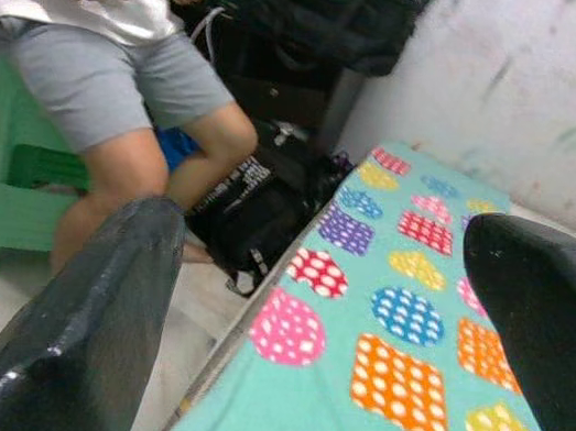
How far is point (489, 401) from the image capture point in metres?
0.629

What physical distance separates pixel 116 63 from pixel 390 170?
766mm

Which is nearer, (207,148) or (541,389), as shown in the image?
(541,389)

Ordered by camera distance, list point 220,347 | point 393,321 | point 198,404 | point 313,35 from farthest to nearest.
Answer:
point 313,35 > point 393,321 > point 220,347 > point 198,404

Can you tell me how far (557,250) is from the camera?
0.074 metres

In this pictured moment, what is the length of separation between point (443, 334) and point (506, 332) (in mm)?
692

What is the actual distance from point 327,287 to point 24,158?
0.706 m

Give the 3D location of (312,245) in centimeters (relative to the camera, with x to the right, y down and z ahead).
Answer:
(4.4, 5.4, 80.2)

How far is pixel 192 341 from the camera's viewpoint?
1106 millimetres

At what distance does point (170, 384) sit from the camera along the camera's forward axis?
996 mm

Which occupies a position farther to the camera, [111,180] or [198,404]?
[111,180]

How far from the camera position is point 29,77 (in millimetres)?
763

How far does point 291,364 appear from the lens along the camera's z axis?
1.818ft

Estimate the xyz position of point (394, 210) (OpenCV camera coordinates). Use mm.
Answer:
(253, -11, 1054)

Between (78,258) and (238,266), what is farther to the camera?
(238,266)

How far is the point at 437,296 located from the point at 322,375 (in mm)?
349

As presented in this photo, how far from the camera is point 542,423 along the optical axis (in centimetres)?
7.6

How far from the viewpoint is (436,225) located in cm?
106.7

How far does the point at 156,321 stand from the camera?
88 millimetres

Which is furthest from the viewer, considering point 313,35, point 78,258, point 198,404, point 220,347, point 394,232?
point 313,35

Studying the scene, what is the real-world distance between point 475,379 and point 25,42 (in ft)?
2.965

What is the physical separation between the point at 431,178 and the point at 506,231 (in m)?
1.302

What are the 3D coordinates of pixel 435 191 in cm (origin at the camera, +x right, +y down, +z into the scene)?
(41.6, -6.6, 125.2)
